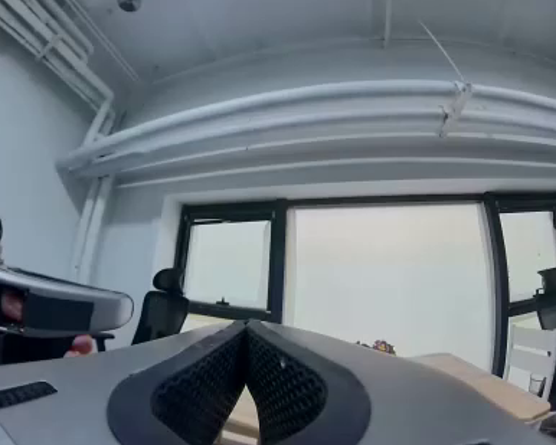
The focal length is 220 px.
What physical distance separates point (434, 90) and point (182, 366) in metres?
1.314

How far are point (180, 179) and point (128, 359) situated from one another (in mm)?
1805

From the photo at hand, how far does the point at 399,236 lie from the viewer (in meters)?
1.507

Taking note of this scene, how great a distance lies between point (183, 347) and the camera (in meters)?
0.074

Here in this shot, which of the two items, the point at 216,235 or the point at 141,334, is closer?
the point at 141,334

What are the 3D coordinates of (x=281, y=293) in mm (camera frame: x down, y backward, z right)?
(493, -1487, 32)

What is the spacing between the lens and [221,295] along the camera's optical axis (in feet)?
5.456

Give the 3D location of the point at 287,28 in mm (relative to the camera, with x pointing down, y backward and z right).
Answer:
(-1728, -1552, 138)

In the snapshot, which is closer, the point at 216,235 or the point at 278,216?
the point at 278,216

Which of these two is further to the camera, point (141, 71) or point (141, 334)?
point (141, 71)

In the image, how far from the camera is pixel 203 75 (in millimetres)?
1839

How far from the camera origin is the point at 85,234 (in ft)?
4.841

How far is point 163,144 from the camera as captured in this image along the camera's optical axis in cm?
133.8

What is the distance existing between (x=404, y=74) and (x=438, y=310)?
1.728m

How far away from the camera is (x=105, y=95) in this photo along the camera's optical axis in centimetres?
148.0

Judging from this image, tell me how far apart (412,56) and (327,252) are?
1763 millimetres

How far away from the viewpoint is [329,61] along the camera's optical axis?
1559 mm

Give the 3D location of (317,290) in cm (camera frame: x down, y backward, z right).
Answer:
(48.5, -153.4, 29.0)

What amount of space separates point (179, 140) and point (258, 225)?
0.880 metres

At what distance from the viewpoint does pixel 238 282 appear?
65.59 inches

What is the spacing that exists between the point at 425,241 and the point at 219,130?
1.610 metres
